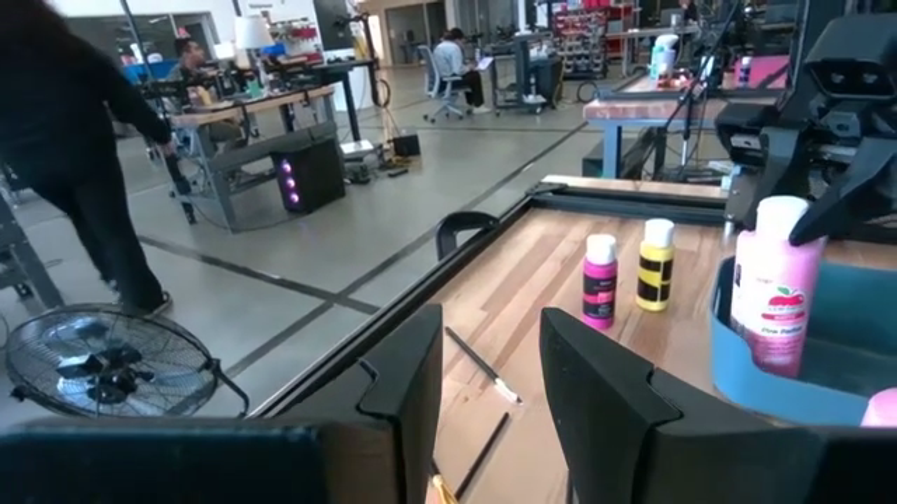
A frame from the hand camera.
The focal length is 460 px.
Input: With one ping from a sonar on the camera, would it pick up the echo off the tall pink squeeze bottle at pixel (777, 266) after the one off the small magenta bottle at pixel (599, 265)?
a) no b) yes
Output: a) no
Input: To move the view from the tall pink squeeze bottle at pixel (777, 266) over to the small magenta bottle at pixel (599, 265), should the frame pan left or right?
a) right b) left
Output: b) left
Input: To move the view from the tall pink squeeze bottle at pixel (777, 266) over to the small magenta bottle at pixel (599, 265), should the frame pan left or right?
a) right b) left
Output: b) left
